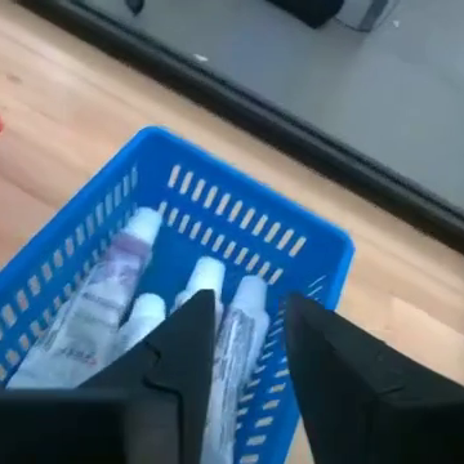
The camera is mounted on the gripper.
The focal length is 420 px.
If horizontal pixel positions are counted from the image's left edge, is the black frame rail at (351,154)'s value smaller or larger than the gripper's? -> larger
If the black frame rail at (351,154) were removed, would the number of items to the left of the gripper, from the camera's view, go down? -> no
